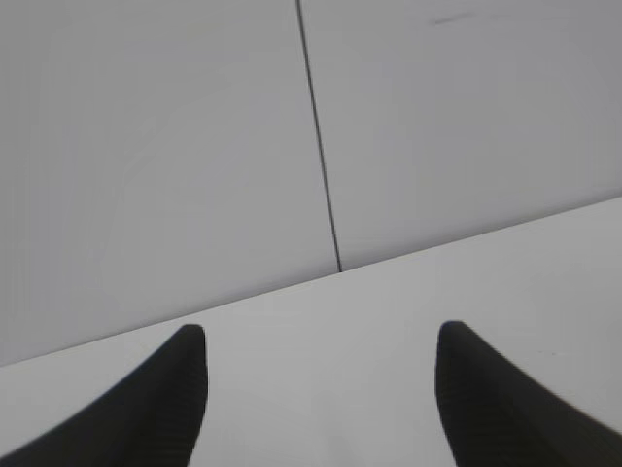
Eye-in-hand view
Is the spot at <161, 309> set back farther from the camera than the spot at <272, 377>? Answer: yes
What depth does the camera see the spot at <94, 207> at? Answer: 42.8 cm
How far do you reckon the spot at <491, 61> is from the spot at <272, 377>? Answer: 34.8 cm
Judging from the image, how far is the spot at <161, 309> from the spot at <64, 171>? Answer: 16.6 cm
